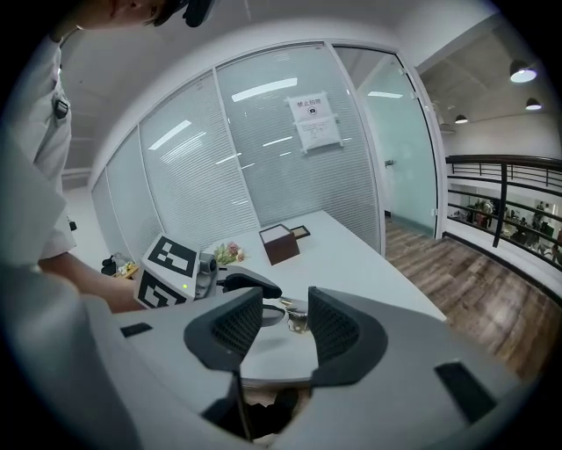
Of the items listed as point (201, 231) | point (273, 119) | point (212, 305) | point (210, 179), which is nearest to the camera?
point (212, 305)

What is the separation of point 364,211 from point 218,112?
1.54 metres

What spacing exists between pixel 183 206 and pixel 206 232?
1.168ft

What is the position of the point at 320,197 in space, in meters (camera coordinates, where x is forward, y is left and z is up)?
(1.056, -0.301, 0.217)

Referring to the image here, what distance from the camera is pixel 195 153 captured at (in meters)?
0.97

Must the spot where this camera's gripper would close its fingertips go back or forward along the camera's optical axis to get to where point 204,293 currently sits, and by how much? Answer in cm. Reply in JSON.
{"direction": "forward", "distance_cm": 3.0}

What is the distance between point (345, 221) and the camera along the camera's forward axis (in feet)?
3.63

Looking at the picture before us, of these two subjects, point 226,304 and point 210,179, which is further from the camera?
point 210,179

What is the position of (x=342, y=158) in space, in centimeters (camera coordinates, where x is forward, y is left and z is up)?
(96.1, -47.4, 52.7)

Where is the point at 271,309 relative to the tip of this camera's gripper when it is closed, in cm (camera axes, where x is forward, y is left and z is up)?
(5.9, 1.0, -6.7)

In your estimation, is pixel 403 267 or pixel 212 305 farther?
pixel 403 267

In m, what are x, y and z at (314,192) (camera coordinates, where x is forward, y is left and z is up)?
(1.046, -0.248, 0.258)

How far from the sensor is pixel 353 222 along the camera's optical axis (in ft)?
3.64

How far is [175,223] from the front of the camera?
1153mm

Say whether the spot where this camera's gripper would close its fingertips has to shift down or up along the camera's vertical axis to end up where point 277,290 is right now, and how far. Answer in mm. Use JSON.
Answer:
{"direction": "down", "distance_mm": 59}

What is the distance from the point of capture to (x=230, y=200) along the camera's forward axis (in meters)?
1.07

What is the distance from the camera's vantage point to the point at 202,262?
15.9cm

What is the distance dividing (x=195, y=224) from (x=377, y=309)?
1418 mm

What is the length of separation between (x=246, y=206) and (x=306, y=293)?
0.91m

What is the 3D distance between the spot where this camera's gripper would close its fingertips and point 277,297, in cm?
13.1

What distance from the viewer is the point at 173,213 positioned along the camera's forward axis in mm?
1124

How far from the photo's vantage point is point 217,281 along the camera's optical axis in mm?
175

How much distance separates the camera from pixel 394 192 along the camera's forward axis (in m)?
1.78

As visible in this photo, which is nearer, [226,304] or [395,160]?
[226,304]

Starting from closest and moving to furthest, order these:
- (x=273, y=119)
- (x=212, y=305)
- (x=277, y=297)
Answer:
1. (x=212, y=305)
2. (x=277, y=297)
3. (x=273, y=119)

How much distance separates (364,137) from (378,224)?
31.14 inches

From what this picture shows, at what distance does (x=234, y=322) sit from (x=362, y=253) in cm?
44.5
